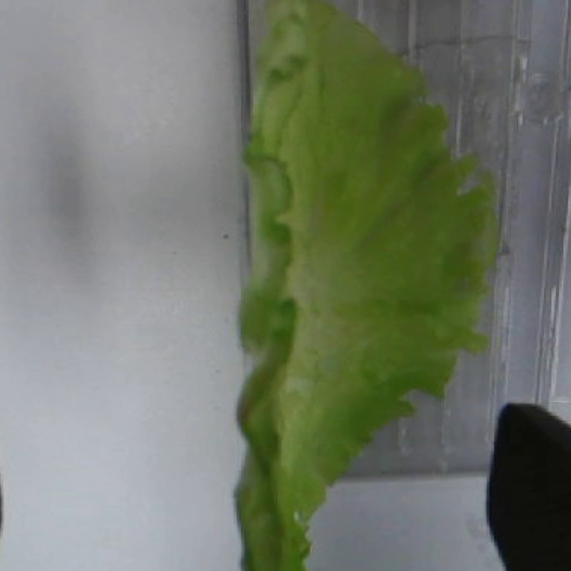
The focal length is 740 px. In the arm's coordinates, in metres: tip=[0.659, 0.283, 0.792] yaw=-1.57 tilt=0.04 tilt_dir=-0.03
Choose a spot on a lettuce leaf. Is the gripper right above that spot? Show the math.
Lettuce leaf: pixel (359, 332)
Where the gripper would land: (238, 317)
Gap right in the picture ≈ 0.027 m
Gap up in the picture ≈ 0.003 m
Picture right, in the arm's axes = (cos(yaw), sin(yaw)) = (cos(-1.57), sin(-1.57)) = (0.001, -1.000)
Picture up, in the arm's axes = (-sin(yaw), cos(yaw)) = (1.000, 0.001)
Move = gap right × picture right + gap up × picture up = 0.027 × (0.001, -1.000) + 0.003 × (1.000, 0.001) = (0.003, -0.027) m
New position = tip + move = (0.659, 0.283) + (0.003, -0.027) = (0.662, 0.256) m
Distance to move = √(0.003² + (-0.027)²) = 0.027 m
Lined up (within 0.02 m)? 0.027 ≥ 0.02, so no
